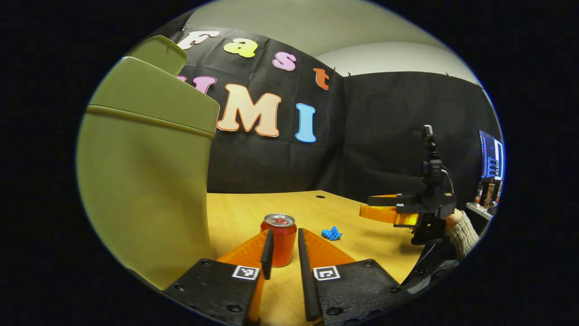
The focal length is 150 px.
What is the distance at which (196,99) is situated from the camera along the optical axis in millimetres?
109

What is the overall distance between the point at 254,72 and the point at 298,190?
87.6 cm

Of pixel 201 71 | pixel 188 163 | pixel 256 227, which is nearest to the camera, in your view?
pixel 188 163

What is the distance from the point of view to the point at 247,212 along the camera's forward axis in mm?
496

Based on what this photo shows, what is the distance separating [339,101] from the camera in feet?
3.524

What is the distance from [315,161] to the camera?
0.970 metres

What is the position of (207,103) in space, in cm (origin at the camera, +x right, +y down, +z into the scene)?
(-8.8, -7.7, 12.7)

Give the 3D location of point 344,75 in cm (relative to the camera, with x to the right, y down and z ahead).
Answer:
(58.0, -105.8, 113.4)

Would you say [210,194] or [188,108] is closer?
[188,108]

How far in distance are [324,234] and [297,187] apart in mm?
535

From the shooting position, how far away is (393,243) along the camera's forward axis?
0.288 m

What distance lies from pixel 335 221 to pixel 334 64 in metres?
1.685

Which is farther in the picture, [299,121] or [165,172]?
[299,121]

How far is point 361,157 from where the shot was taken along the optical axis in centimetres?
97.3

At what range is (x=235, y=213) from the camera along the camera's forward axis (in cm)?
46.5

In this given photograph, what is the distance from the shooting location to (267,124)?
0.748 metres

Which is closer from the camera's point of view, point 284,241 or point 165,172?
point 165,172

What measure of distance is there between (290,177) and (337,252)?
2.583ft

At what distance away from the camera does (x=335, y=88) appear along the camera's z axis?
1.051 m

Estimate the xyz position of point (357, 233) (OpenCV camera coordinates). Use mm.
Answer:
(222, 248, 381)

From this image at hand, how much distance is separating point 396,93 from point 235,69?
1158mm

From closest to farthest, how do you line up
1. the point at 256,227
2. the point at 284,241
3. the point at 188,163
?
1. the point at 188,163
2. the point at 284,241
3. the point at 256,227

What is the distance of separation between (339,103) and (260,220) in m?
1.152
